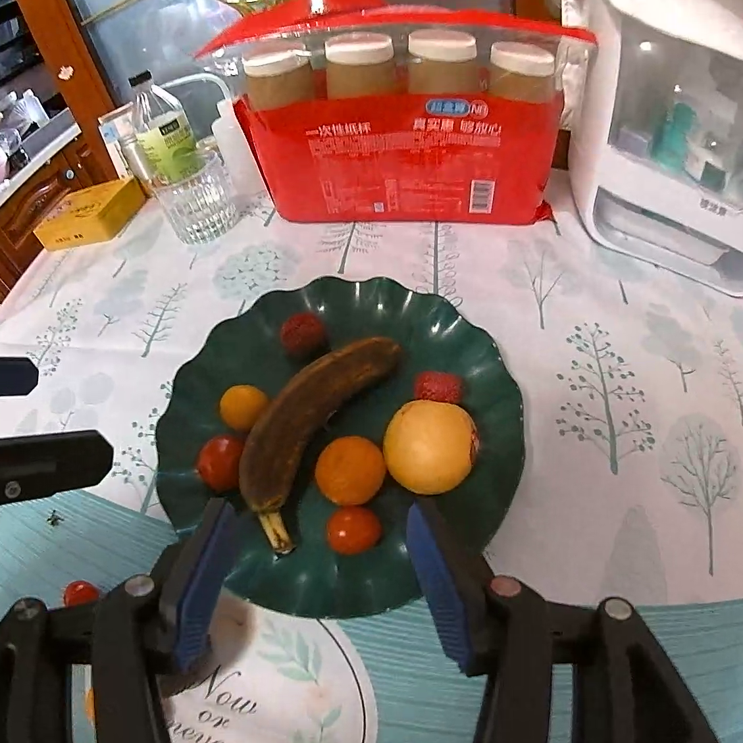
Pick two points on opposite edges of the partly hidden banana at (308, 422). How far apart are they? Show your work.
Actual span ≈ 12.4 cm
Edge pixels: (257, 514), (356, 340)
Span in pixels = √((356 − 257)² + (514 − 340)²) = 200 px
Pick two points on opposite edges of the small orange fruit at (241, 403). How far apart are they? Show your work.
Actual span ≈ 3.1 cm
Edge pixels: (227, 425), (254, 386)
Span in pixels = √((254 − 227)² + (425 − 386)²) = 47 px
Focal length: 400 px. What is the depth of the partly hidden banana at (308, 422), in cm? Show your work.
Depth = focal length × actual span ÷ span in pixels = 400 × 12.4 ÷ 200 = 24.8 cm
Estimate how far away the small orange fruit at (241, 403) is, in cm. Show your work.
Depth = focal length × actual span ÷ span in pixels = 400 × 3.1 ÷ 47 = 26.4 cm
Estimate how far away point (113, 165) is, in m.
0.523
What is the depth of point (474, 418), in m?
0.244
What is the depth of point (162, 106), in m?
0.393
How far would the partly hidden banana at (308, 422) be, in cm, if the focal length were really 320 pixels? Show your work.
Depth = focal length × actual span ÷ span in pixels = 320 × 12.4 ÷ 200 = 19.8 cm
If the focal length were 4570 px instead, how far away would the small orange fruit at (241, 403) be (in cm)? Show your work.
Depth = focal length × actual span ÷ span in pixels = 4570 × 3.1 ÷ 47 = 301.4 cm
